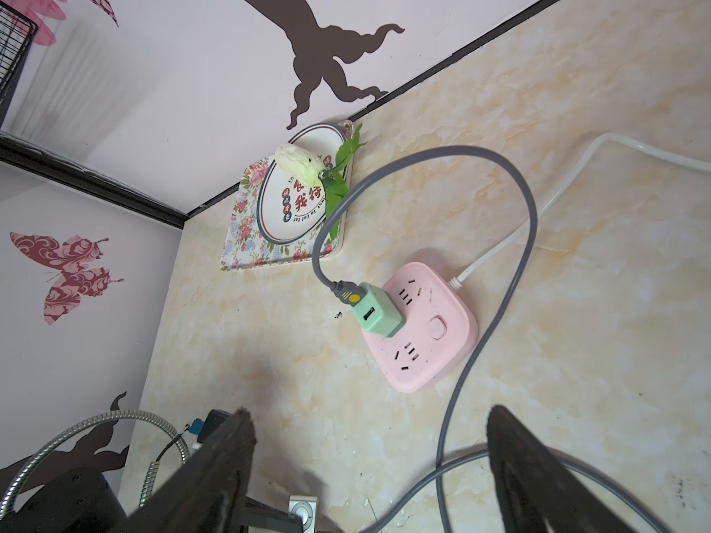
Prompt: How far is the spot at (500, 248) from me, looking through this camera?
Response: Depth: 10.5 in.

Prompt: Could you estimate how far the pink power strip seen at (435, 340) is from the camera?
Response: 10.4 in, roughly.

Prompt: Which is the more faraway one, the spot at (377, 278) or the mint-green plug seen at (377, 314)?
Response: the spot at (377, 278)

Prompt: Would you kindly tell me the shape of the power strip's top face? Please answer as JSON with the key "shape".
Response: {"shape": "rounded square"}

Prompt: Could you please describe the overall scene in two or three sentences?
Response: A pink power strip with a mint-green plug in it sits on a beige, marble-patterned surface, with grey and white cables running across it. Behind it, a flower-patterned item with a white bloom and green leaves lies near pale walls decorated with butterfly and dark branch-like designs. Dark gripper fingers are visible at the bottom of the view.

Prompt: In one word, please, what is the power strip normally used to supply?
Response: Electricity

